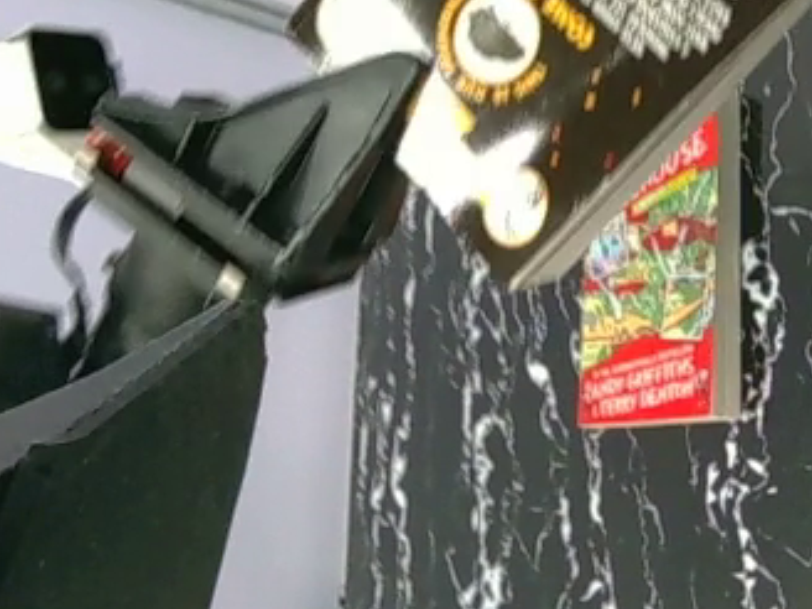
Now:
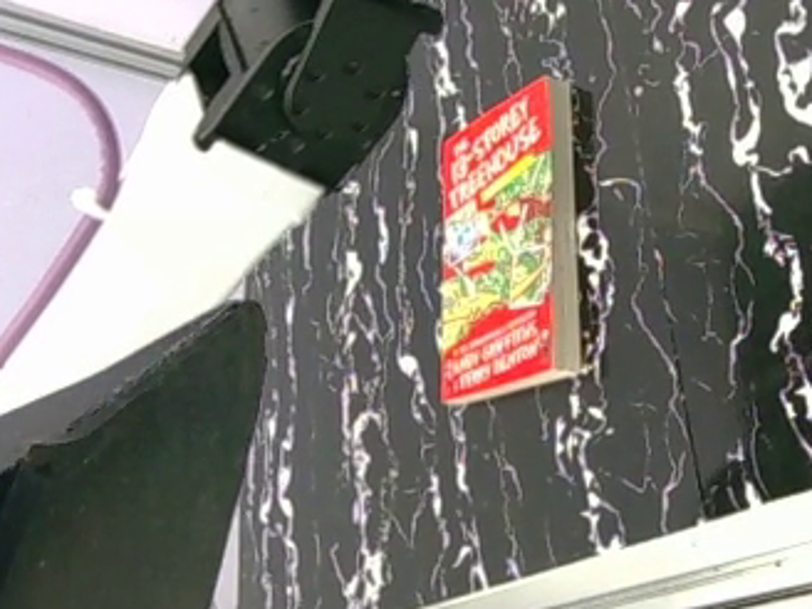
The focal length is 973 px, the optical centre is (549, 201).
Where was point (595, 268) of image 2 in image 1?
[762, 305]
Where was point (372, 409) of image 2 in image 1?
[497, 414]
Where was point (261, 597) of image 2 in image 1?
[370, 585]
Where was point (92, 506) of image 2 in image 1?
on the gripper
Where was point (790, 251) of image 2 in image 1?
out of view
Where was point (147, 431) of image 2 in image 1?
on the gripper
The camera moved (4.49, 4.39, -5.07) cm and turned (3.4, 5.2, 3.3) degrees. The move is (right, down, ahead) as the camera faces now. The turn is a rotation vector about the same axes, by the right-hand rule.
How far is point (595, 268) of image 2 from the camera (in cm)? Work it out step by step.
In image 1: (762, 305)
Lens distortion: small
Corrected for the turn = (762, 305) rotated by (-3.4, -5.2, -3.3) degrees = (680, 352)
Parallax in x = 680 − 595 = 85 px
Pixels from centre = 680 − 549 = 131 px
Depth = (focal length × move right − pixels from centre × move ahead) ÷ parallax = (973 × 4.49 − 131 × (-5.07)) ÷ 85 = (4368.77 − (-664.17)) ÷ 85 = 5032.94 ÷ 85 = 59.2 cm
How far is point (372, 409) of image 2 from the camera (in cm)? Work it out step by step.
In image 1: (497, 414)
Lens distortion: small
Corrected for the turn = (497, 414) rotated by (-3.4, -5.2, -3.3) degrees = (421, 483)
Parallax in y = 483 − 409 = 74 px
Pixels from centre = 483 − 201 = 282 px
Depth = (focal length × move down − pixels from centre × move ahead) ÷ parallax = (973 × 4.39 − 282 × (-5.07)) ÷ 74 = (4271.47 − (-1429.74)) ÷ 74 = 5701.21 ÷ 74 = 77.0 cm
